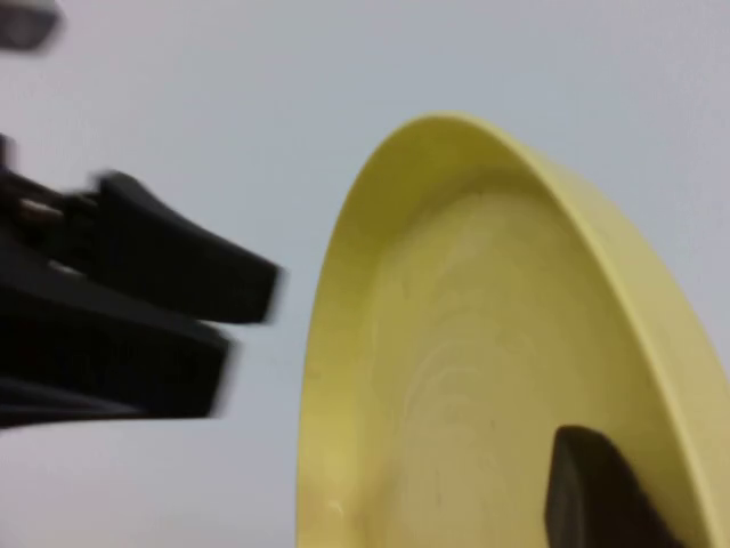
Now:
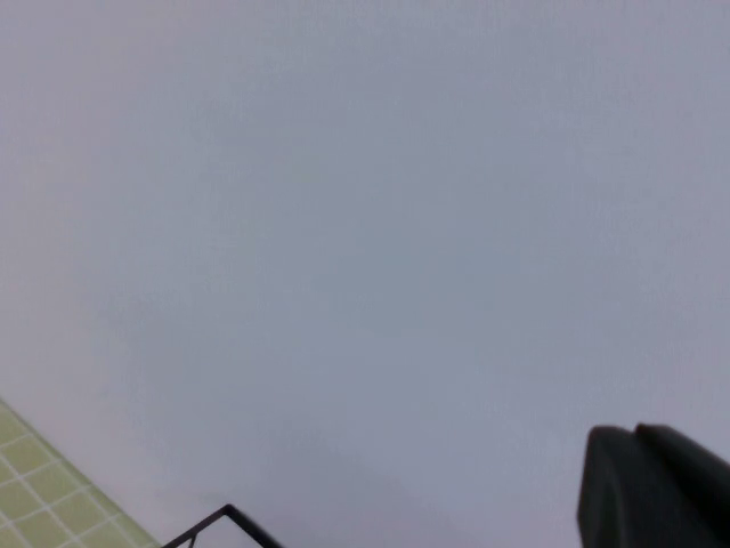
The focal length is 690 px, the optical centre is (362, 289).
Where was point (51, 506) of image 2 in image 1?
out of view
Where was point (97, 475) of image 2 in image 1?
out of view
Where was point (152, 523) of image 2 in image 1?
out of view
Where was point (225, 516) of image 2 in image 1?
out of view
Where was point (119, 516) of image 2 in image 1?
out of view
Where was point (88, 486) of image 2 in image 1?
out of view
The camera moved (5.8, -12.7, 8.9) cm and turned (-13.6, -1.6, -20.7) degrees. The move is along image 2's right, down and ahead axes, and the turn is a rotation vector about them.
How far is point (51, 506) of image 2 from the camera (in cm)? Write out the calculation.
In image 1: out of view, so can't triangulate
Depth by eye ≈ 67.7 cm
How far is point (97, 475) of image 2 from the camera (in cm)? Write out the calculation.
In image 1: out of view, so can't triangulate
Depth by eye ≈ 70.4 cm
